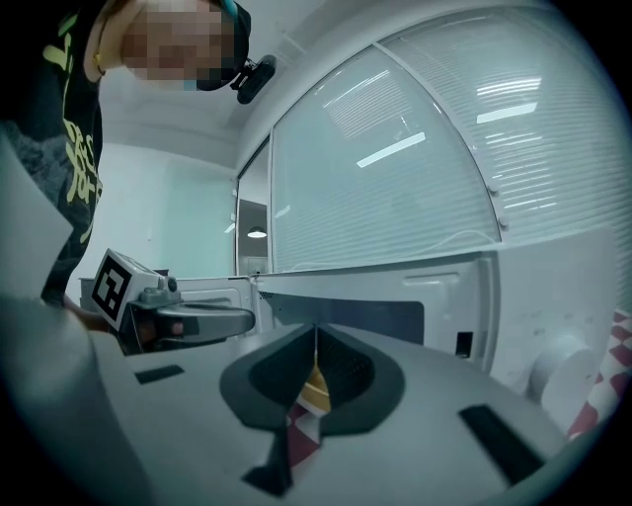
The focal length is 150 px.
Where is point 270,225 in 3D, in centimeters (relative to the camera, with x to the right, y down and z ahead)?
(-32.0, -16.5, 98.5)

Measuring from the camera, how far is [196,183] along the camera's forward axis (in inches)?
54.75

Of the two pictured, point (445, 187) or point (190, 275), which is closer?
point (445, 187)

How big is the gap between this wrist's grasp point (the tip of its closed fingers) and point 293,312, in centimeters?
25.0

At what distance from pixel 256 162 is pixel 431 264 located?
1.791 m

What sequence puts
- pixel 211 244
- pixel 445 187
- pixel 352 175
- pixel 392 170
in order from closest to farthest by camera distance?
pixel 445 187, pixel 392 170, pixel 352 175, pixel 211 244

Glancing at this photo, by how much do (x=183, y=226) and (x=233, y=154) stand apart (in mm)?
1289

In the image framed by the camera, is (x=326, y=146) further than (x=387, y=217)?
Yes

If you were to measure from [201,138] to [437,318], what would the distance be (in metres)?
2.677

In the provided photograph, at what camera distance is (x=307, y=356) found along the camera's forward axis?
9.2 centimetres

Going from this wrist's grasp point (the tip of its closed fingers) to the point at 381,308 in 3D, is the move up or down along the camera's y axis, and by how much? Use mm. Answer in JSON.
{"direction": "down", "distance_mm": 103}

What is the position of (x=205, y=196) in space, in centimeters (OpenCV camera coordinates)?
(-131.0, -63.4, 146.5)

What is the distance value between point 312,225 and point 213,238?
135.5 cm

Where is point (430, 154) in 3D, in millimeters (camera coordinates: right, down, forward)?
(373, -314, 371)

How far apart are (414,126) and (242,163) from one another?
71.66 inches

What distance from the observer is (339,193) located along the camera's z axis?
2.050ft

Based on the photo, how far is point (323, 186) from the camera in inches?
27.20

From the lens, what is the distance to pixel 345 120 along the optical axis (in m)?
0.609

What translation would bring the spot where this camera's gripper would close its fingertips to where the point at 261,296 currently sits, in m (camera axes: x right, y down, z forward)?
(-0.102, 0.039, 0.168)

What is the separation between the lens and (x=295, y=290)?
195 mm

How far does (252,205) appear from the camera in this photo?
4.991ft

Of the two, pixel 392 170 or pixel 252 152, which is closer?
pixel 392 170

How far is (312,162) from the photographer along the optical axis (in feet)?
2.472

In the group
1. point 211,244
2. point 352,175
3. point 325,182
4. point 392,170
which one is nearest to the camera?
point 392,170

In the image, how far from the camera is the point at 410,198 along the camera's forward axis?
42.6cm

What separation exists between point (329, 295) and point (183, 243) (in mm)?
1758

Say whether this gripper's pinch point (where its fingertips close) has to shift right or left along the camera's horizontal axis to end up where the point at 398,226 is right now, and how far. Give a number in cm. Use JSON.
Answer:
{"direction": "right", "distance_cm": 27.5}
